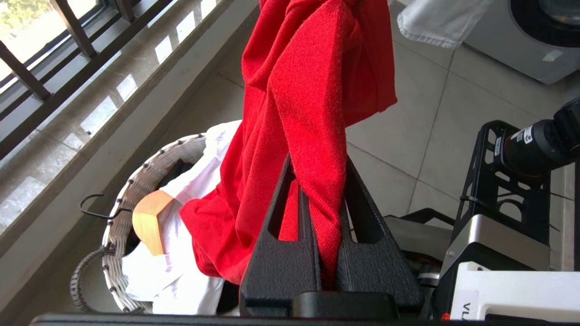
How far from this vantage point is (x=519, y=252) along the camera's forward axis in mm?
467

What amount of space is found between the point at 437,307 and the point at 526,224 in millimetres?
211

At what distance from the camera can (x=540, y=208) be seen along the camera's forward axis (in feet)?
1.67

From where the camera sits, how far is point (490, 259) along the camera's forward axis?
459mm

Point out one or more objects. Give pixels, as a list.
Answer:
- round white-rimmed woven basket (136, 190)

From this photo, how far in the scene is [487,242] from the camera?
1.524 ft

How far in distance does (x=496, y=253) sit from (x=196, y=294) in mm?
528

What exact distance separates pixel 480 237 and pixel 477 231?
0.01 meters

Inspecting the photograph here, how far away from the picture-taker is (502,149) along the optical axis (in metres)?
0.54

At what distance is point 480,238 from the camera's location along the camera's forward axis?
0.47 m

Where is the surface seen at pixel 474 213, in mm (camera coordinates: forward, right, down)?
(499, 315, 82)

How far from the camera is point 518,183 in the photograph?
52.9cm

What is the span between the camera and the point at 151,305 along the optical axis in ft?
1.85

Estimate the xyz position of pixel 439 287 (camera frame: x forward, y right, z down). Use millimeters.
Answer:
(502, 257, 210)
